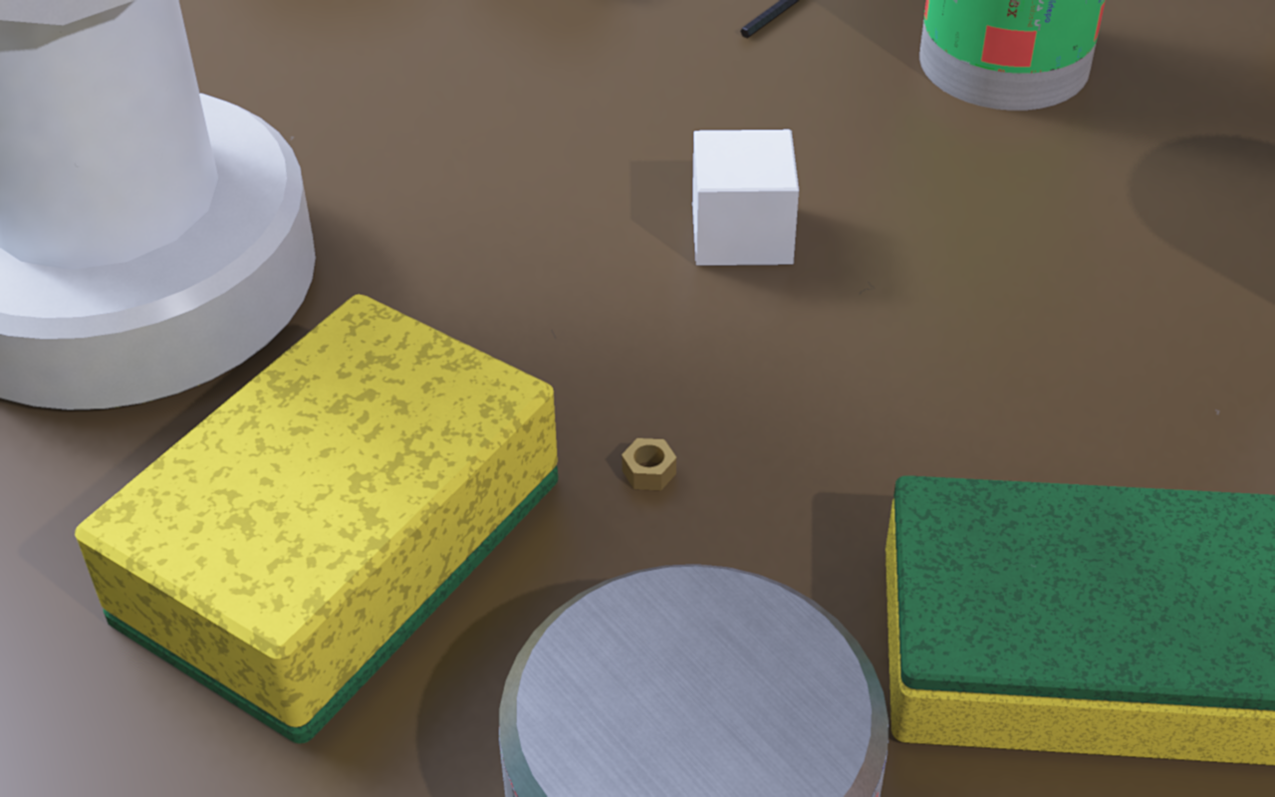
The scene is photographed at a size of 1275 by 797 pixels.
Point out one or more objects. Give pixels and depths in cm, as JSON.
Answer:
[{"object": "sponge", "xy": [323, 513], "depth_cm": 40.9}, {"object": "nut", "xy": [648, 454], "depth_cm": 46.8}]

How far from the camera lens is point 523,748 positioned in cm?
36.4

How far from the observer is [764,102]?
1.936ft

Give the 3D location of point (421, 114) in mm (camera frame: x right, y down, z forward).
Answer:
(-74, -97, 586)

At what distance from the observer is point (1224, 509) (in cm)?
41.9

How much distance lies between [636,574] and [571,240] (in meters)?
0.168

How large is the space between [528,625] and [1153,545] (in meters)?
0.154

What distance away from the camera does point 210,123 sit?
1.720 ft

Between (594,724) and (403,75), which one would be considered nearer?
(594,724)

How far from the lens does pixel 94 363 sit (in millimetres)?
469

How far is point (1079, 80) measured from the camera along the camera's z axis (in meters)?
0.589

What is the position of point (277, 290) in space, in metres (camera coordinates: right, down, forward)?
(-0.104, -0.031, 0.495)

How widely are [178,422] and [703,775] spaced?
0.664 feet

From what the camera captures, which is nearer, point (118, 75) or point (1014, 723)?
point (1014, 723)

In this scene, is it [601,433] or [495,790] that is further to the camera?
[601,433]

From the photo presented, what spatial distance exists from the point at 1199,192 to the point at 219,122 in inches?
12.27

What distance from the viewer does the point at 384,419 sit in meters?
0.431

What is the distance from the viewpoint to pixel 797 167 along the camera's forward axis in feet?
1.849
